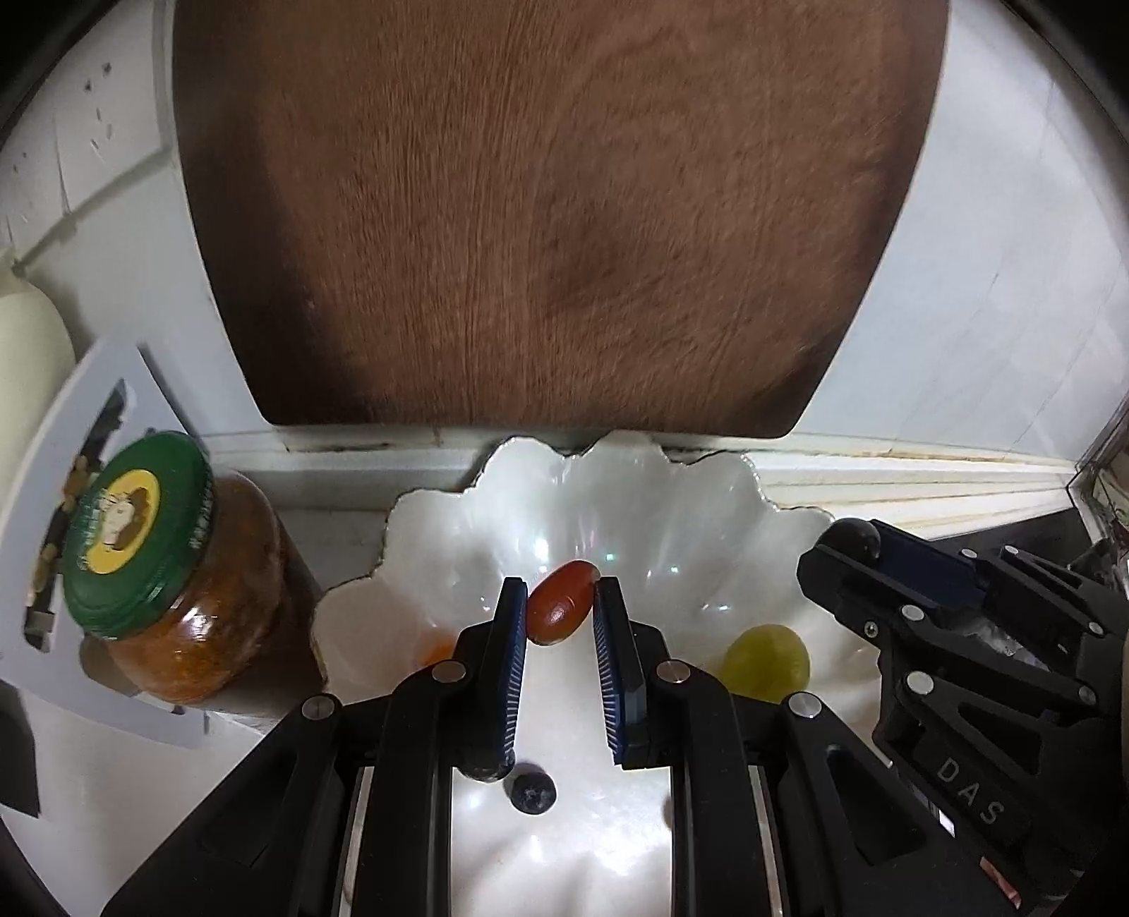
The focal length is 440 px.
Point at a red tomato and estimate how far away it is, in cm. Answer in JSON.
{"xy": [559, 602], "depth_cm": 11.7}
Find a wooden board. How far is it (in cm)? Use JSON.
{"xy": [551, 212], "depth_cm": 11.9}
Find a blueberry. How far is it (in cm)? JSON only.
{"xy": [533, 791], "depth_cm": 16.2}
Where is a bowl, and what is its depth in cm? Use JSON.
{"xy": [706, 508], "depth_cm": 23.9}
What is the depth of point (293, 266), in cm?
12.1
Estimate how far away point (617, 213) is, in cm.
12.0
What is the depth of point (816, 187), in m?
0.10
